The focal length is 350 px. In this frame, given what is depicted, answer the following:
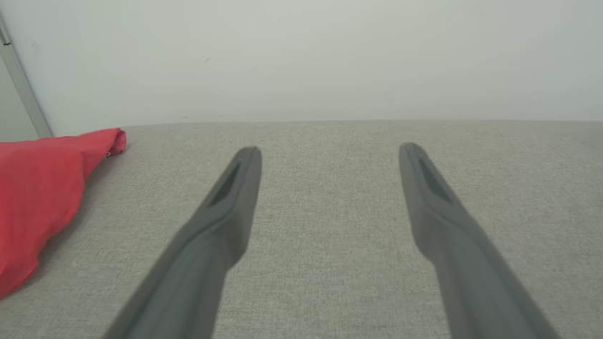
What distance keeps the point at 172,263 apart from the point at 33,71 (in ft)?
2.596

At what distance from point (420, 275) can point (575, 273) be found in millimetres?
113

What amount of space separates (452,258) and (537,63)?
0.659m

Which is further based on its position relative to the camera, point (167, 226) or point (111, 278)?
point (167, 226)

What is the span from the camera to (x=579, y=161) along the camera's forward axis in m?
0.344

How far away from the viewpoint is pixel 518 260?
0.247 meters

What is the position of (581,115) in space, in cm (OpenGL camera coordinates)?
(54.0, 10.0, -59.9)

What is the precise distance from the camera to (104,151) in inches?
15.53

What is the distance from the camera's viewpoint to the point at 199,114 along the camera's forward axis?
27.24 inches

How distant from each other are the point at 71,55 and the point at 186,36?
0.721ft

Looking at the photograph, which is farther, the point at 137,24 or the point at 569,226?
the point at 137,24

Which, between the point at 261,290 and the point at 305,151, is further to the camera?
the point at 305,151

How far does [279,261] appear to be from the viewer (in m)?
0.272

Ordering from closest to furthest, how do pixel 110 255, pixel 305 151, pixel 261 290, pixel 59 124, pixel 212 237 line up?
pixel 212 237 < pixel 261 290 < pixel 110 255 < pixel 305 151 < pixel 59 124

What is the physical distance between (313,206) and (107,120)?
1.891 feet

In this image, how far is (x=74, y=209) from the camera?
12.79 inches

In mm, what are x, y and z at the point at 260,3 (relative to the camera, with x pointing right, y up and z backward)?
(-69, 275, -563)

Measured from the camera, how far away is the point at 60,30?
62.8 cm

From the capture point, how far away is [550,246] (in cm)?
25.5

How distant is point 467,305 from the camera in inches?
2.37

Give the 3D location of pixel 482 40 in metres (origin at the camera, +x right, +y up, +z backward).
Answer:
(0.311, 0.223, -0.549)

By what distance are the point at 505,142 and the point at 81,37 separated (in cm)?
70.4

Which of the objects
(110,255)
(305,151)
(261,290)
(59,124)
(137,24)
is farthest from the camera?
(59,124)
